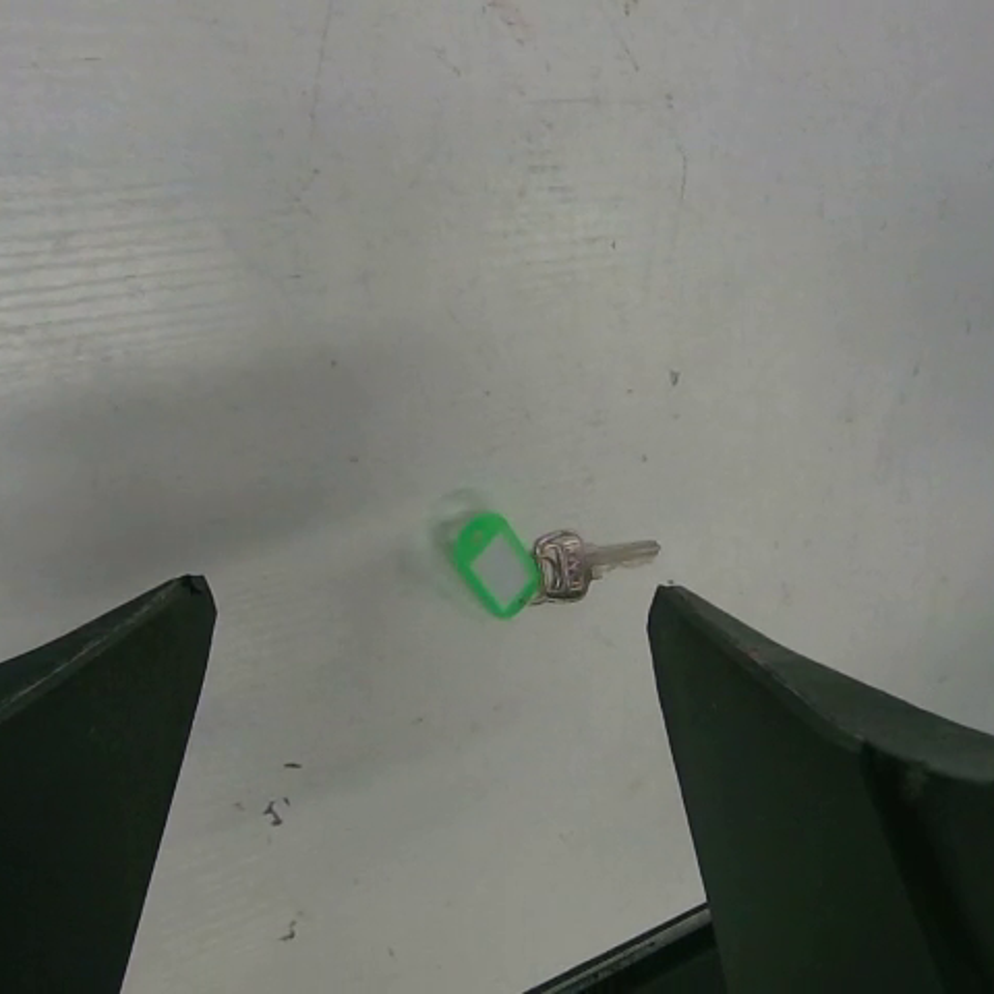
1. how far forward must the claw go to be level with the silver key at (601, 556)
3.5 in
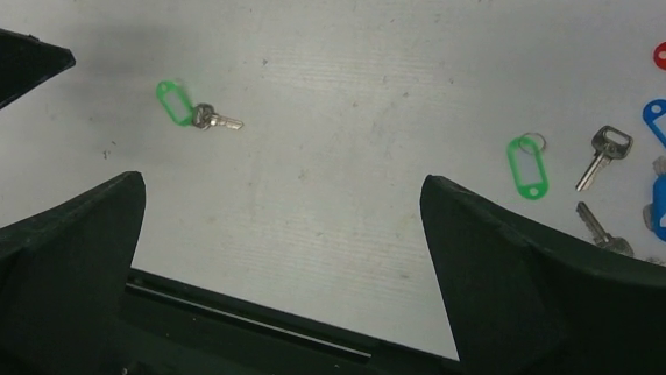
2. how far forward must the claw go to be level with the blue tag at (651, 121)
5.1 in
